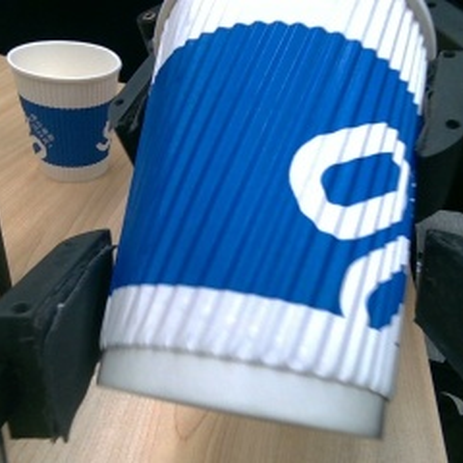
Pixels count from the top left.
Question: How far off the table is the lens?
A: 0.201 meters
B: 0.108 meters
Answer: A

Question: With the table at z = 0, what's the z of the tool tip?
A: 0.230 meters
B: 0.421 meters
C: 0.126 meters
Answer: C

